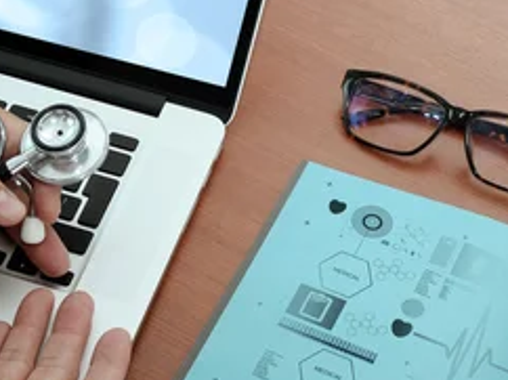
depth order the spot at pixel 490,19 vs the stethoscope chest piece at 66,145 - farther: the spot at pixel 490,19
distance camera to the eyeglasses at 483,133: 111 centimetres
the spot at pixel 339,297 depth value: 103 centimetres
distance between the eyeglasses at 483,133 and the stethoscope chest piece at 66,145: 26 centimetres
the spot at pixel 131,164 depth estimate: 107 centimetres
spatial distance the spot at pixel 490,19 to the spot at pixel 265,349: 27 centimetres
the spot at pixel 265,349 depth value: 102 centimetres
